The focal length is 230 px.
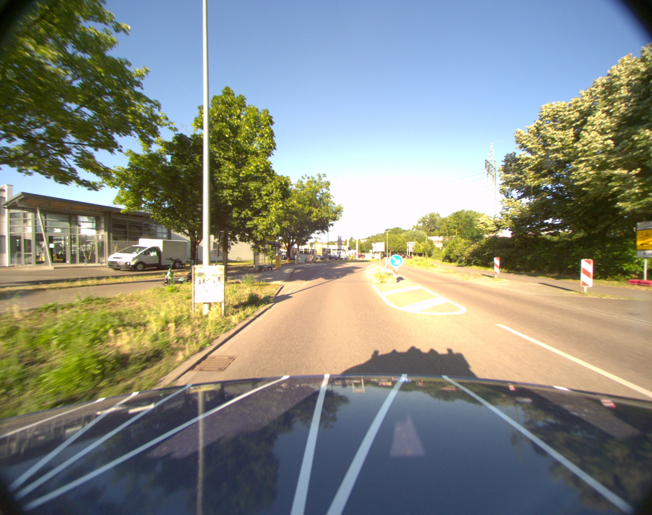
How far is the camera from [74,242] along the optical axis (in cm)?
1843

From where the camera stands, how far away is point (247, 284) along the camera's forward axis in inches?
394

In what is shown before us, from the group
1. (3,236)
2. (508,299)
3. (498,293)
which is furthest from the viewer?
(3,236)

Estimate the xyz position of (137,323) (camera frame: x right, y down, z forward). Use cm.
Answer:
(-421, 140, 509)

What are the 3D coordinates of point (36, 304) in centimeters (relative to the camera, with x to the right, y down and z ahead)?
(-811, 124, 637)

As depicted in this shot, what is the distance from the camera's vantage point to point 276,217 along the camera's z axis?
8766 mm

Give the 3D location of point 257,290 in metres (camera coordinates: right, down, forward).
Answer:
(-3.05, 1.33, 10.05)

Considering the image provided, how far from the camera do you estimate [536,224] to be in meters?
16.9

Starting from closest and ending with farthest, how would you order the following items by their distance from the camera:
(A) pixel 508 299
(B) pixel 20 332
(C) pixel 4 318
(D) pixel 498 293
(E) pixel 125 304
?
1. (B) pixel 20 332
2. (C) pixel 4 318
3. (E) pixel 125 304
4. (A) pixel 508 299
5. (D) pixel 498 293

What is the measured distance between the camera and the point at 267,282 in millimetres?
13298

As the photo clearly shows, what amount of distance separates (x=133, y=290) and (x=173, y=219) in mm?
8298

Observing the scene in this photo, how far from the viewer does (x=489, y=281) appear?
43.7 feet

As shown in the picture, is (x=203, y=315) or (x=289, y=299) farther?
(x=289, y=299)

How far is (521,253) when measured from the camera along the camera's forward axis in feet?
61.4

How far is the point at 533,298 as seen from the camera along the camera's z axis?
28.5 ft

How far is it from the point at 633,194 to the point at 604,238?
7.93 meters

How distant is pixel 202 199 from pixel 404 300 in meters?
6.72

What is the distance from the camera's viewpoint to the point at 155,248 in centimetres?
1774

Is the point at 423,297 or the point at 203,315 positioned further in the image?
the point at 423,297

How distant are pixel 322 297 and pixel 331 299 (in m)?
0.71

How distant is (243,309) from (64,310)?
4383 millimetres

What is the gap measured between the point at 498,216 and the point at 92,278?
27930 mm

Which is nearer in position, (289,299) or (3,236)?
(289,299)
